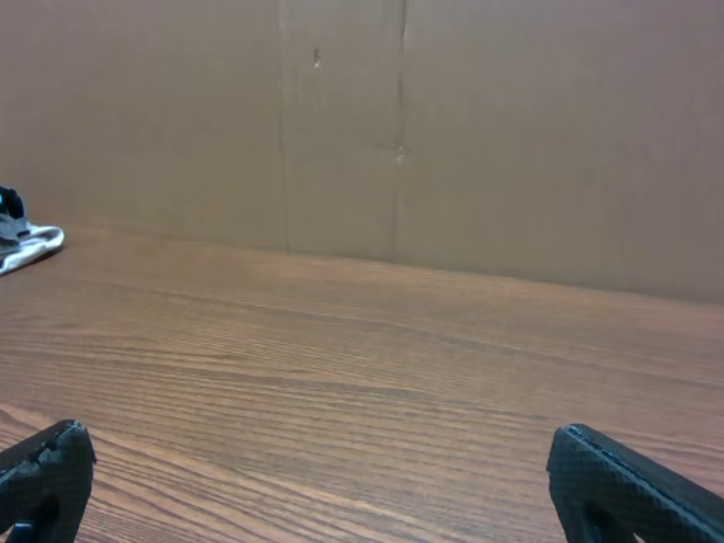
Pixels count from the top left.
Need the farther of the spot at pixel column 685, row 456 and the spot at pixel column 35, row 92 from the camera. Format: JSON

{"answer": "spot at pixel column 35, row 92"}

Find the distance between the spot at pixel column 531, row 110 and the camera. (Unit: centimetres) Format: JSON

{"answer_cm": 55.3}

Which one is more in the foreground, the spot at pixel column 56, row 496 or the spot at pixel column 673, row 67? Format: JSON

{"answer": "spot at pixel column 56, row 496"}

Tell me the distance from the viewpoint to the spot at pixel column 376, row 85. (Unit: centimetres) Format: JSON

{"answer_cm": 57.2}

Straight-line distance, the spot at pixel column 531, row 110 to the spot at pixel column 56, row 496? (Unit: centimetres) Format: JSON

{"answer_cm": 57.2}

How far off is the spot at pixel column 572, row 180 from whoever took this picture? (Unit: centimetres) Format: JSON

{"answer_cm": 57.2}

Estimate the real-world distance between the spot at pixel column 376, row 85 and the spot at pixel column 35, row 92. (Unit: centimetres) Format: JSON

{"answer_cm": 50.4}

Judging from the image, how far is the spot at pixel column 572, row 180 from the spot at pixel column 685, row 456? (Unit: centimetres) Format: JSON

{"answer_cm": 31.4}

